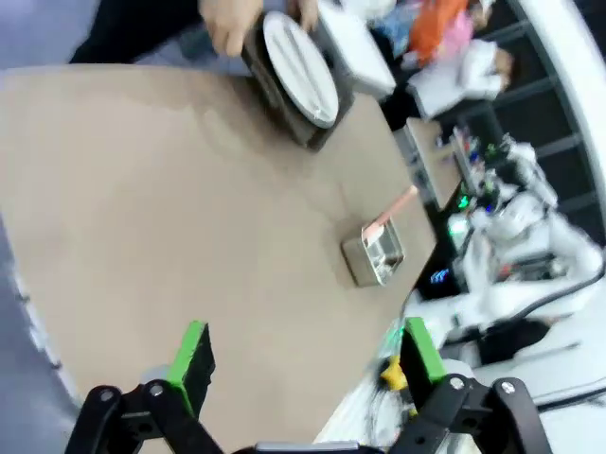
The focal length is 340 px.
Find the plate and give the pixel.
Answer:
(301, 69)

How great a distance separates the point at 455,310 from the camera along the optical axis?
105.1 centimetres

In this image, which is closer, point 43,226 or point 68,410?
point 43,226

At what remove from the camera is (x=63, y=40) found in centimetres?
110.2

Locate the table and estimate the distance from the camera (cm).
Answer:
(171, 209), 39.7 cm

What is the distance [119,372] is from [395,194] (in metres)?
0.897

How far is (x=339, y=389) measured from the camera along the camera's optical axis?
1.774 feet

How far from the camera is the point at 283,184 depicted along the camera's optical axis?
588 mm

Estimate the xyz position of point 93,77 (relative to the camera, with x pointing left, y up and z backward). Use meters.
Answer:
(0.257, 0.191, -0.338)

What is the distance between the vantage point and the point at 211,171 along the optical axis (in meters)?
0.465

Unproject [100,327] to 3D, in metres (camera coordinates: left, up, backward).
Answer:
(0.199, -0.094, -0.291)

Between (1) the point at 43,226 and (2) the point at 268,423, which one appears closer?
(1) the point at 43,226

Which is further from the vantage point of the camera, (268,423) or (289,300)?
(289,300)

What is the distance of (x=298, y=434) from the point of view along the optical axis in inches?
17.40

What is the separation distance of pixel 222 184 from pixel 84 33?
4.761 ft

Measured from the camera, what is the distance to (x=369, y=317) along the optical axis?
0.680 meters

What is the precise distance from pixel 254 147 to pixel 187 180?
0.162m

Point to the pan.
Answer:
(376, 258)

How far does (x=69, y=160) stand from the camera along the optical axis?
0.988ft

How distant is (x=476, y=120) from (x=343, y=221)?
4.086m
